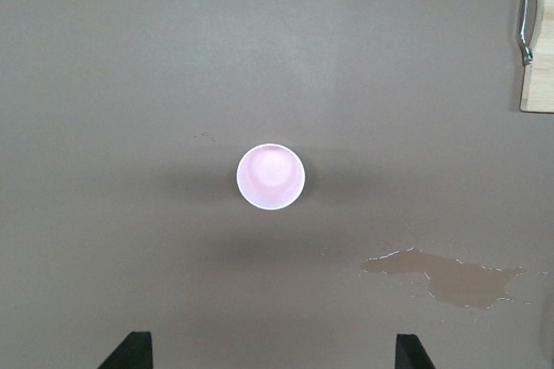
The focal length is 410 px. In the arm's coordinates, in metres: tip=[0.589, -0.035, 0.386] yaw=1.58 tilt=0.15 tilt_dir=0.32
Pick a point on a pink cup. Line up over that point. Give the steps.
Pink cup: pixel (271, 174)
Going straight down, the gripper lands at: (280, 168)
Error right in the image ≈ -0.011 m
Error up in the image ≈ -0.009 m
Image right, in the arm's axes = (cos(yaw), sin(yaw)) = (cos(1.58), sin(1.58)) = (-0.009, 1.000)
Image up, in the arm's axes = (-sin(yaw), cos(yaw)) = (-1.000, -0.009)
Move = error right × image right + error up × image up = -0.011 × (-0.009, 1.000) + (-0.009) × (-1.000, -0.009) = (0.009, -0.011) m
Target = tip + move = (0.589, -0.035) + (0.009, -0.011) = (0.598, -0.046) m
Length of the move = √(0.009² + (-0.011)²) = 0.014 m
Lined up already (within 0.02 m)? 0.014 < 0.02, so yes
